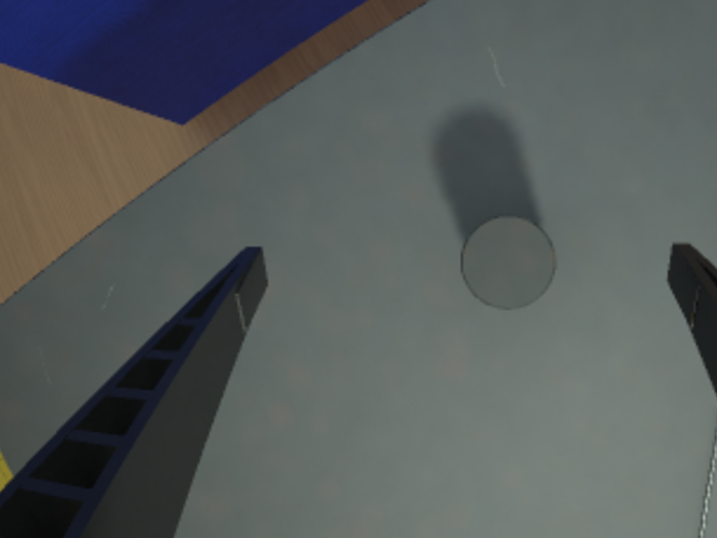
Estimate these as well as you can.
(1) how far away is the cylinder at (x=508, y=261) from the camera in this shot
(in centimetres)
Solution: 29.6 centimetres
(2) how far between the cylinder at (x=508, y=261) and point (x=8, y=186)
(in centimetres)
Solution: 136.4 centimetres
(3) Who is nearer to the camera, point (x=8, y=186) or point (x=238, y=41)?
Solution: Point (x=238, y=41)
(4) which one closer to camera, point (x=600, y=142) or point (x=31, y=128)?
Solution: Point (x=600, y=142)
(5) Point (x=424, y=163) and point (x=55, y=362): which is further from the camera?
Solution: Point (x=55, y=362)
